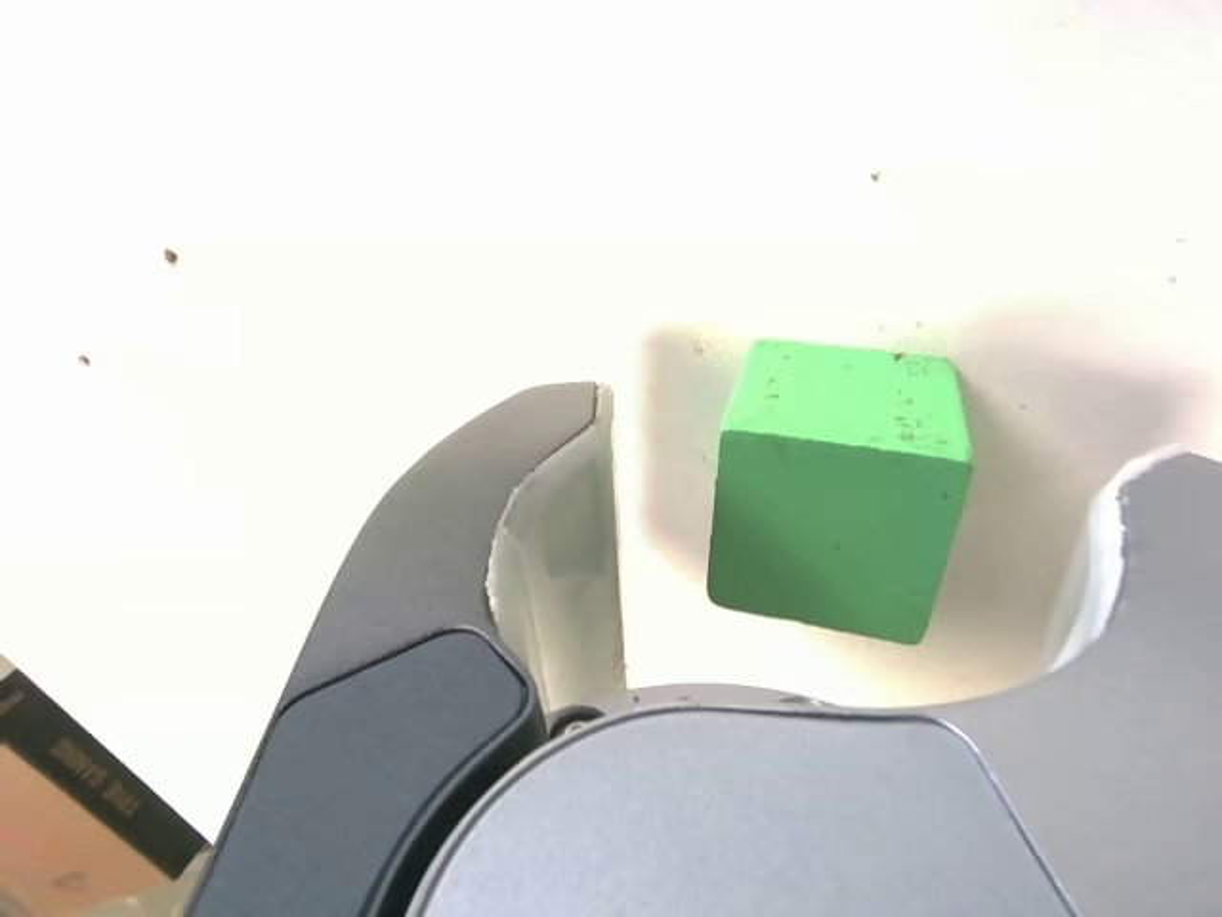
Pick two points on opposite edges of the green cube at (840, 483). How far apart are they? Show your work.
Real size ≈ 3.8 cm
Endpoints: (721, 460), (961, 508)
Size in pixels = √((961 − 721)² + (508 − 460)²) = 245 px
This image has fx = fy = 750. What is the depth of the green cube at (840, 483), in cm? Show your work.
Depth = focal length × real size ÷ size in pixels = 750 × 3.8 ÷ 245 = 11.6 cm
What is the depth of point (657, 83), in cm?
13.7
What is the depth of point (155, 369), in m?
0.217
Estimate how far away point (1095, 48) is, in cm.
11.6
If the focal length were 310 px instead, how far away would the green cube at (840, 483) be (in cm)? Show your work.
Depth = focal length × real size ÷ size in pixels = 310 × 3.8 ÷ 245 = 4.8 cm
